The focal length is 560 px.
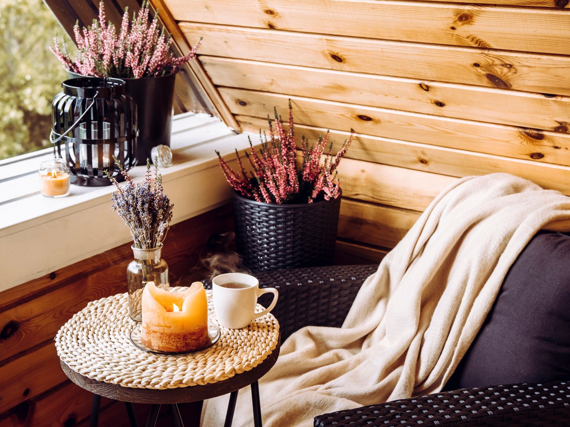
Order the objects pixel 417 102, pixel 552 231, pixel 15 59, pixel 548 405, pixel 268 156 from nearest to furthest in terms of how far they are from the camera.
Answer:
pixel 548 405 < pixel 552 231 < pixel 417 102 < pixel 268 156 < pixel 15 59

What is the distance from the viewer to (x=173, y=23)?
6.00 ft

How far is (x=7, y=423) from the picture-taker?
1414 millimetres

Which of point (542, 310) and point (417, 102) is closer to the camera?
point (542, 310)

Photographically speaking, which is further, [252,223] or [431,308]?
[252,223]

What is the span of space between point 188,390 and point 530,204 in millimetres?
931

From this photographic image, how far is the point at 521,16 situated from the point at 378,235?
1.00 metres

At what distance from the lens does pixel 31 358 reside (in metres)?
1.44

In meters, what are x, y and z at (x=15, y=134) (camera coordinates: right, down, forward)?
(-2.36, -0.69, 4.88)

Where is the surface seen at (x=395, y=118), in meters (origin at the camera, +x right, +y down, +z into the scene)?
(0.34, -0.29, 1.72)

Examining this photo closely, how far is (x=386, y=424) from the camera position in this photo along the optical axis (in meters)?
0.99

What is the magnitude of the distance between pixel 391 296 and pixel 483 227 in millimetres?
327

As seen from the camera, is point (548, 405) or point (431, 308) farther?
point (431, 308)

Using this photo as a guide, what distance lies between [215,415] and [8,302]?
0.58 m

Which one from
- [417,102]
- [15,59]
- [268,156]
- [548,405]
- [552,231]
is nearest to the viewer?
[548,405]

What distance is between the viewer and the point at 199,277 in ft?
6.25

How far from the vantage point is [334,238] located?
1.88 metres

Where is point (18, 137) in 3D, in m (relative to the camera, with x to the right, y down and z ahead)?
(-2.34, -0.67, 4.88)

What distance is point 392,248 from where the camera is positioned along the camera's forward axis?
2051mm

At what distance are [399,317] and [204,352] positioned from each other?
597 millimetres

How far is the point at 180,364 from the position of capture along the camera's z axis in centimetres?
104

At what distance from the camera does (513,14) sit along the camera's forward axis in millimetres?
1227

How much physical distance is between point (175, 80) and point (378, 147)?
767 millimetres
